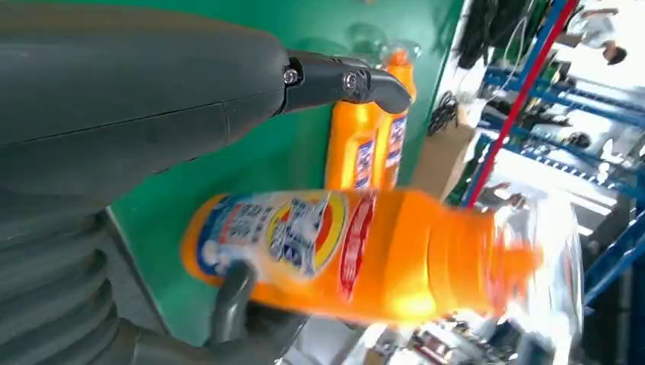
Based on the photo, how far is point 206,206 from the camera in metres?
0.338

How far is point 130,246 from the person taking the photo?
0.288 metres

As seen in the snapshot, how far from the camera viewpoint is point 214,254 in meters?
0.302

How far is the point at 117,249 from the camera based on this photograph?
0.919 ft

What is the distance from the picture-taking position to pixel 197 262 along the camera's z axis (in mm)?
320

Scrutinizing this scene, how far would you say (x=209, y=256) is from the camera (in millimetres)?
306

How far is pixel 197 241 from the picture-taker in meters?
0.319

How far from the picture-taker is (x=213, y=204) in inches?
13.26
